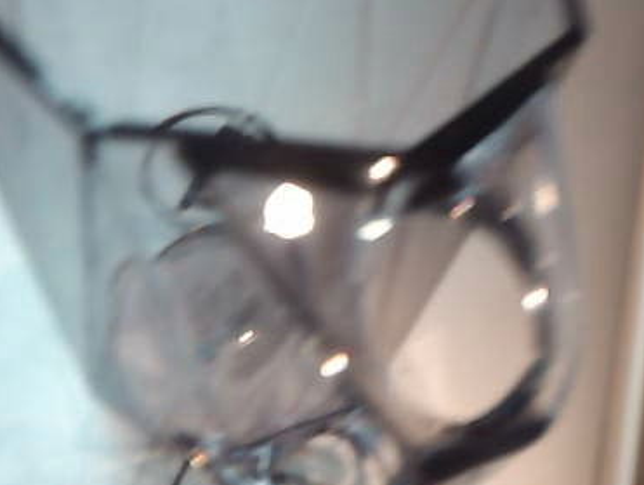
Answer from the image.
What distance is the spot at <72, 11> from the camera at, in centimeters?
23.8 cm
The spot at <85, 421> is how far from the camera, in centimeters?
17.0 cm
For this image, determine the depth of the spot at <0, 265>. Measure in centimeters.
18.9 cm
Please tell me the depth of the spot at <160, 26> as seen from the camera. Measure in centimeters.
23.9 cm
in the picture how much farther away the spot at <203, 66> is than the spot at <262, 174>
Measure in centimeters.
15.4 cm
